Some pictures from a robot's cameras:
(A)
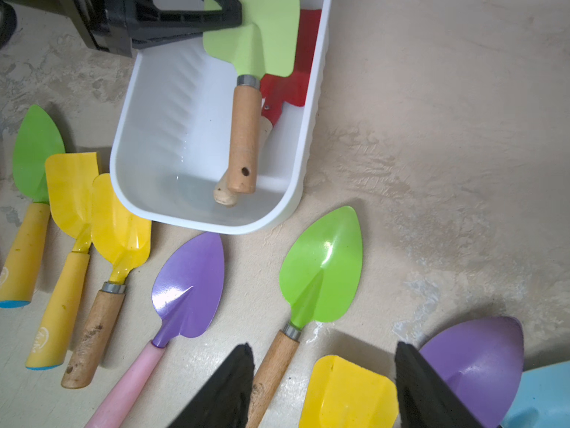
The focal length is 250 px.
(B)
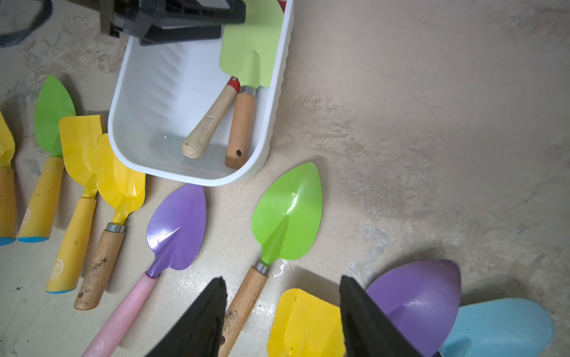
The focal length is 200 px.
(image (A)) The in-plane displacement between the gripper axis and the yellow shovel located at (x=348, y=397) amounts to 2cm to the right and 14cm down.
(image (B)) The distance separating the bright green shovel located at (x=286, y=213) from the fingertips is 13cm.
